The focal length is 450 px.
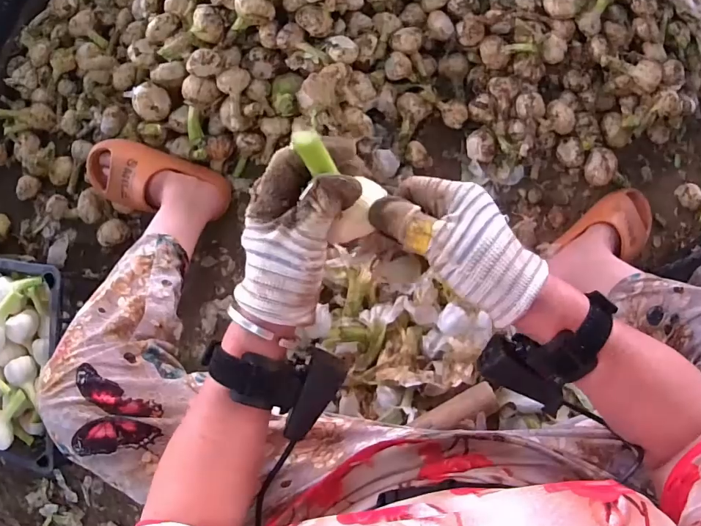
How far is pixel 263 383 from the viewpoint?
0.298m

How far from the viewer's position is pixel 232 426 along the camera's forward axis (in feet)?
0.942

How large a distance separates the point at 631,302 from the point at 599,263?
7.6 cm

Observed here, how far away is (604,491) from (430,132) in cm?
62.0

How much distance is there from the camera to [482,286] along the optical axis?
0.864 feet

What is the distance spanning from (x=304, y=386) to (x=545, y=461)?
0.205 metres

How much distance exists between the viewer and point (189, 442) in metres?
0.287

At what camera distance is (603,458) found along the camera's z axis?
328 millimetres

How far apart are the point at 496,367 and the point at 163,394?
292 mm

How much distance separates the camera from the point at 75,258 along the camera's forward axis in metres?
0.752

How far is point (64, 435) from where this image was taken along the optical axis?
0.334 m

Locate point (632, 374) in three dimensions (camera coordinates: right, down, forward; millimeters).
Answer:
(186, 70, 246)

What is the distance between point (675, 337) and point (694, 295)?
5.3cm

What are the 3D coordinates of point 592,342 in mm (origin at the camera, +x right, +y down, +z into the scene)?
(155, 49, 255)

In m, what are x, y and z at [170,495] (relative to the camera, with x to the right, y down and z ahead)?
(-0.128, 0.166, 0.274)

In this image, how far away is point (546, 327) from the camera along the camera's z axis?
0.267 meters

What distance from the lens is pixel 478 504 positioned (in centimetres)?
22.5
